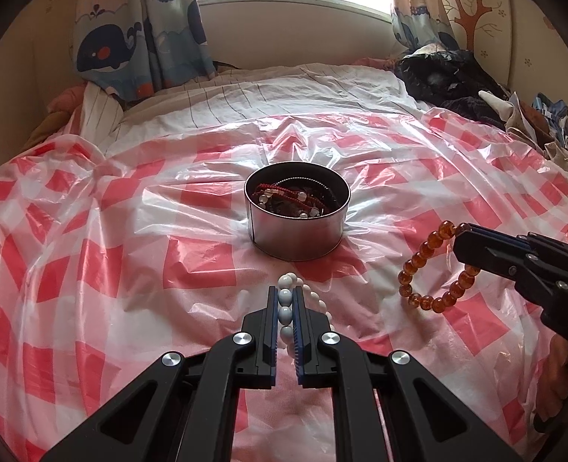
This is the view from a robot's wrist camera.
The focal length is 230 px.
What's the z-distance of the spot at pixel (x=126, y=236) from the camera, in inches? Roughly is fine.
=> 7
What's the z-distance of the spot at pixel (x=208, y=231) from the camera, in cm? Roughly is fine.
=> 21
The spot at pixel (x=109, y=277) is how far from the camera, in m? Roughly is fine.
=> 0.15
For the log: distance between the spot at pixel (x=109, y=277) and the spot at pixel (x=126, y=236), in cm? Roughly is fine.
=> 4
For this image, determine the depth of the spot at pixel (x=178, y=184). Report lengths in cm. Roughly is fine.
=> 24
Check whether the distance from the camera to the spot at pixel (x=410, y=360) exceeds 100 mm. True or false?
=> False.
